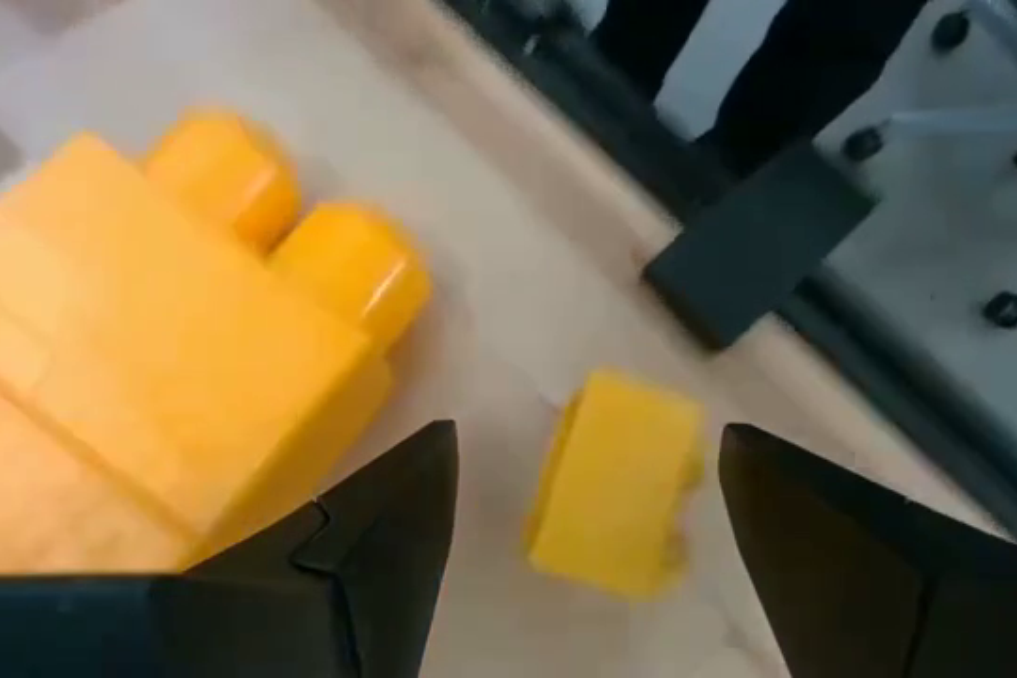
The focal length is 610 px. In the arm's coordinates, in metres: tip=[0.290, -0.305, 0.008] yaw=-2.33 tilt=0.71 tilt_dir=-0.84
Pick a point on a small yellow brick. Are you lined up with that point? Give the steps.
Small yellow brick: at (614, 481)
Where the gripper would land if lowered straight down: (598, 451)
Error right in the picture ~ 0.000 m
Error up in the picture ~ -0.008 m
Picture right, in the arm's axes = (cos(yaw), sin(yaw)) = (cos(-2.33), sin(-2.33)) = (-0.688, -0.725)
Picture up, in the arm's axes = (-sin(yaw), cos(yaw)) = (0.725, -0.688)
Move = error right * picture right + error up * picture up = 0.000 * (-0.688, -0.725) + (-0.008) * (0.725, -0.688) = (-0.006, 0.006) m
Goal = tip + move = (0.290, -0.305) + (-0.006, 0.006) = (0.284, -0.299) m
Length of the move = sqrt((-0.006)**2 + 0.006**2) = 0.008 m
Lined up (within 0.02 m)? 0.008 < 0.02, so yes
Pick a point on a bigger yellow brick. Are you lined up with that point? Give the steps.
Bigger yellow brick: at (144, 330)
Where the gripper would land if lowered straight down: (598, 451)
Error right in the picture ~ -0.075 m
Error up in the picture ~ 0.015 m
Picture right, in the arm's axes = (cos(yaw), sin(yaw)) = (cos(-2.33), sin(-2.33)) = (-0.688, -0.725)
Picture up, in the arm's axes = (-sin(yaw), cos(yaw)) = (0.725, -0.688)
Move = error right * picture right + error up * picture up = -0.075 * (-0.688, -0.725) + 0.015 * (0.725, -0.688) = (0.062, 0.044) m
Goal = tip + move = (0.290, -0.305) + (0.062, 0.044) = (0.352, -0.261) m
Length of the move = sqrt(0.062**2 + 0.044**2) = 0.076 m
Lined up (within 0.02 m)? 0.076 >= 0.02, so no
